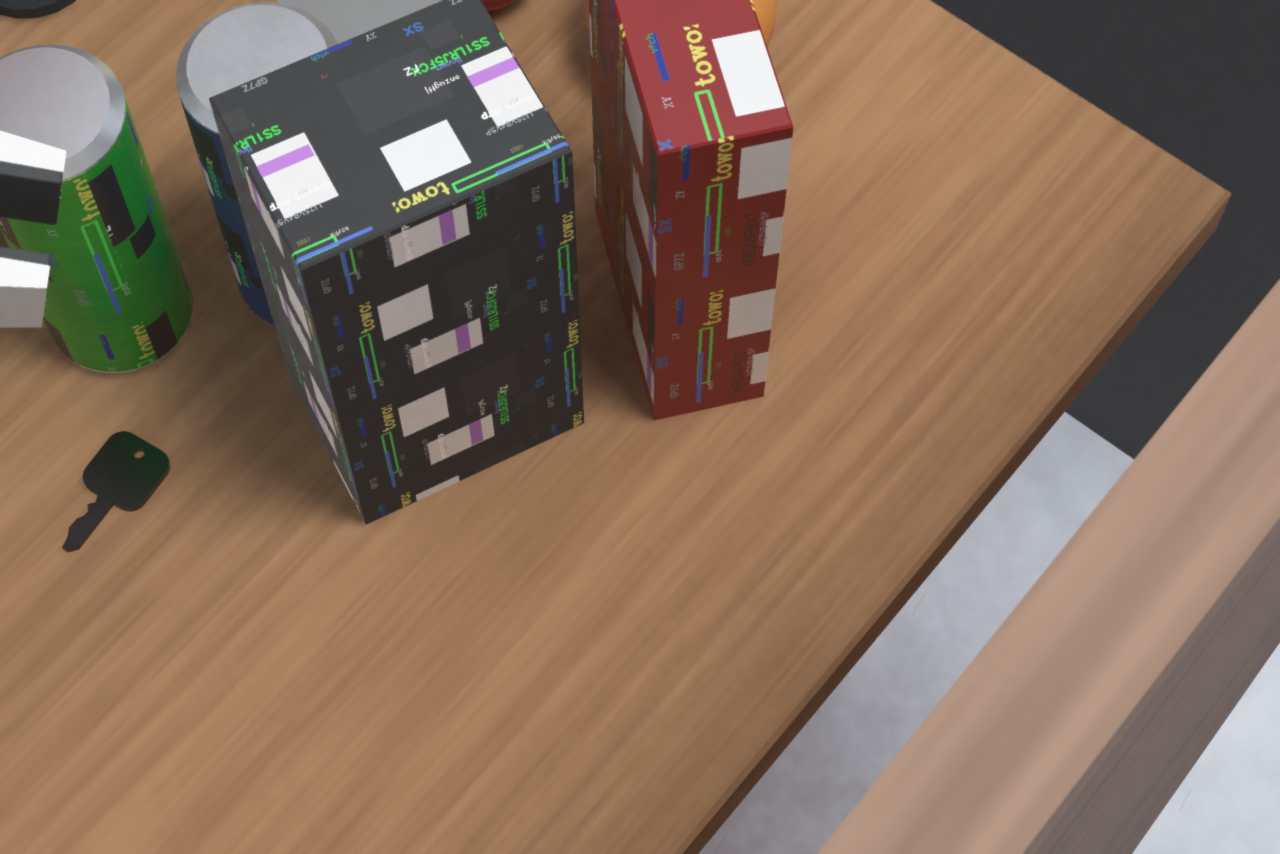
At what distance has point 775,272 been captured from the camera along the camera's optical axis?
0.748m

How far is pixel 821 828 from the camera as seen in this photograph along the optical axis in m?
1.614

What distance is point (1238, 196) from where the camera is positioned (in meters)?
1.416

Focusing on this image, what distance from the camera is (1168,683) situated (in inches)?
13.41

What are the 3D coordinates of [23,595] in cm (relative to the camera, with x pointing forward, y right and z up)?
(79.4, -21.3, -5.8)

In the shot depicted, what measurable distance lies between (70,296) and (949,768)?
0.543 m

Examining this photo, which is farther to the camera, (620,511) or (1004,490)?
(1004,490)

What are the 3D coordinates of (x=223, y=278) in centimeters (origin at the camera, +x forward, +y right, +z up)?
(85.0, -15.4, 5.5)

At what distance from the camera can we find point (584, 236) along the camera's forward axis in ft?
2.817

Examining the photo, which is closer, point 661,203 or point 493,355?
point 661,203

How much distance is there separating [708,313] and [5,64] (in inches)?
9.41

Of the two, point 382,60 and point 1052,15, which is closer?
point 382,60

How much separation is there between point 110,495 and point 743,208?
0.256m

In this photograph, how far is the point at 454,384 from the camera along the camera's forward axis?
750 millimetres

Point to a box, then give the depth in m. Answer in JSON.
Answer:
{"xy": [690, 191], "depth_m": 0.691}

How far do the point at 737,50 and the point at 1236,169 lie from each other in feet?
2.588

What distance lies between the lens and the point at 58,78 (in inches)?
28.66

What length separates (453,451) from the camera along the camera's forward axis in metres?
0.791
